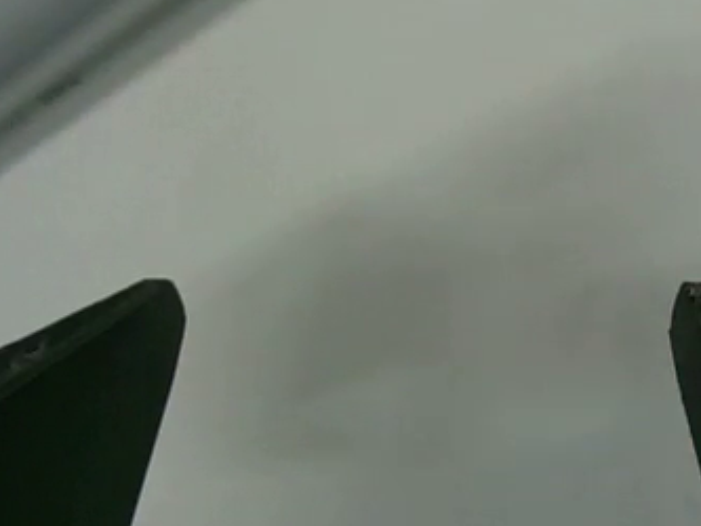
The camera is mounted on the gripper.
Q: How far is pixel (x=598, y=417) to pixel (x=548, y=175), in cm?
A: 6.5
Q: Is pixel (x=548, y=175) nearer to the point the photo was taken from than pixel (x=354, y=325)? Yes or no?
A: yes
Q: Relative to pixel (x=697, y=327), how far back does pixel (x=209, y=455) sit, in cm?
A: 15.8
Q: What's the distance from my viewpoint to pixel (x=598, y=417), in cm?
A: 21.0
